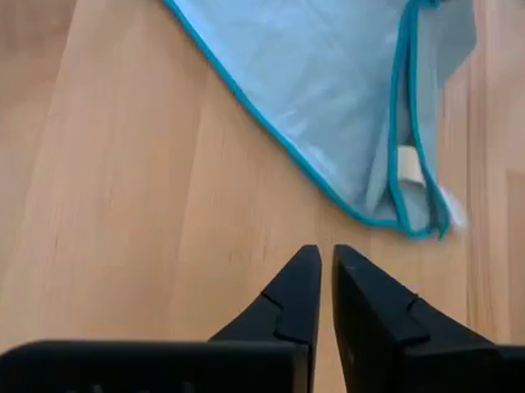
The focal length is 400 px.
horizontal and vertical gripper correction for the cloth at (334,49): 25 mm right, then 57 mm up.
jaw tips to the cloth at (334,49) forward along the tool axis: 257 mm.
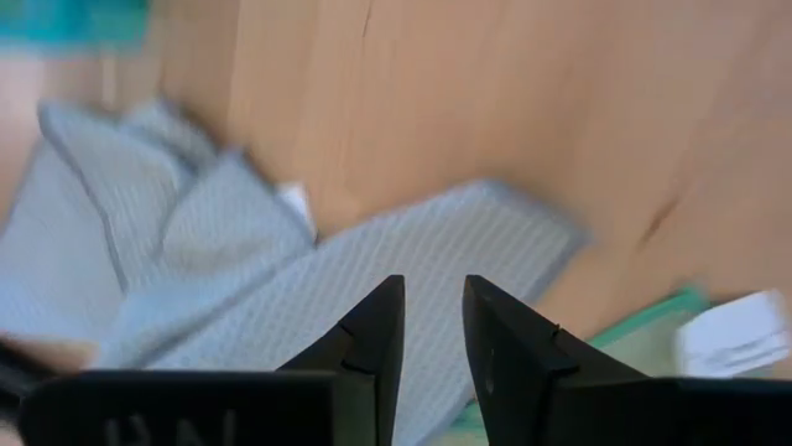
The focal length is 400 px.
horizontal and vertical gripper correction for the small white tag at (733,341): 149 mm right, then 61 mm down.
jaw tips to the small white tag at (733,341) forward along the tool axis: 63 mm.
